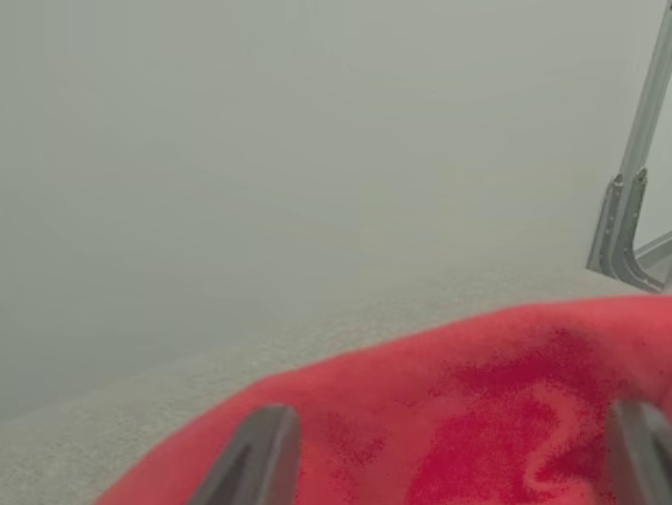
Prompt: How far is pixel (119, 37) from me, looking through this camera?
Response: Somewhere near 58.0cm.

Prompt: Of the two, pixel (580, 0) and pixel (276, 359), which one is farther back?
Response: It would be pixel (580, 0).

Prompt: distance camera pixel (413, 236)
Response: It's 87.4cm away.

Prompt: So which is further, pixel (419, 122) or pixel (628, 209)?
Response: Pixel (628, 209), it's more distant.

